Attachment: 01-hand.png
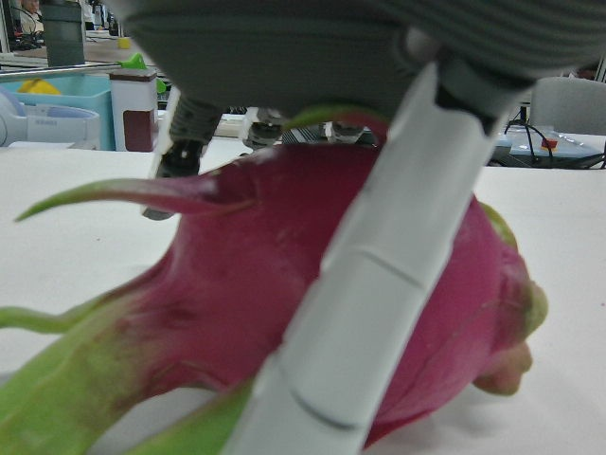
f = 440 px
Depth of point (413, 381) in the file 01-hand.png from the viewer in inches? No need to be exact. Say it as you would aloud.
Four inches.
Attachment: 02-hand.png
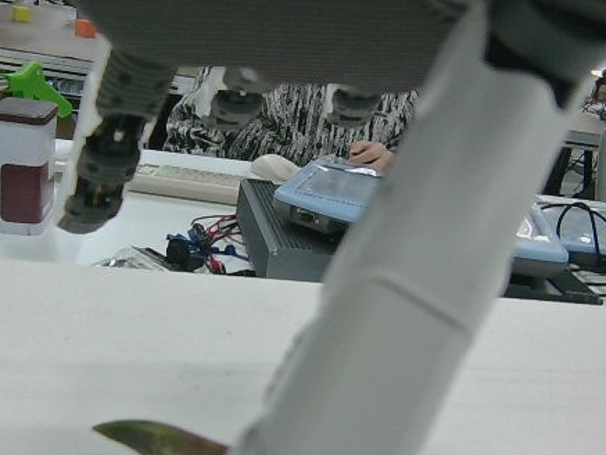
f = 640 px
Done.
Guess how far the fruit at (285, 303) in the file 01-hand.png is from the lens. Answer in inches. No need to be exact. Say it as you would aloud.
Four inches.
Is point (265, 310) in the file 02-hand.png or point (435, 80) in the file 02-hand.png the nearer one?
Point (435, 80) in the file 02-hand.png.
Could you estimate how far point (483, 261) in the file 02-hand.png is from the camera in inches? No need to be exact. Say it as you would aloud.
Three inches.
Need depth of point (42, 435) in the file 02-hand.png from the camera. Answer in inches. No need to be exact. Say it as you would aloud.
Ten inches.
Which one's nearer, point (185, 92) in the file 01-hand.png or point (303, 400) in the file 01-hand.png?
Point (303, 400) in the file 01-hand.png.
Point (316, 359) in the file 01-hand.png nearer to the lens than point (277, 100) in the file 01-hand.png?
Yes.
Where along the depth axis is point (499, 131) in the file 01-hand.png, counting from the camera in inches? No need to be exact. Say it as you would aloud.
Three inches.
